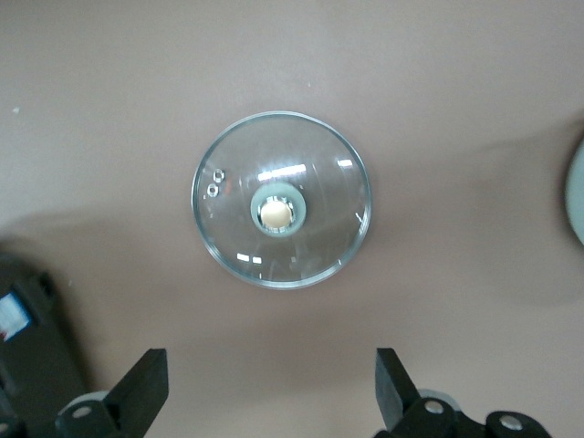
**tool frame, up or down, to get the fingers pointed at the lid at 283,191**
Up.

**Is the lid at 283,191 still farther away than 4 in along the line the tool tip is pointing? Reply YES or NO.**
YES.

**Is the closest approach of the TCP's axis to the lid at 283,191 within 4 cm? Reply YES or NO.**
NO.

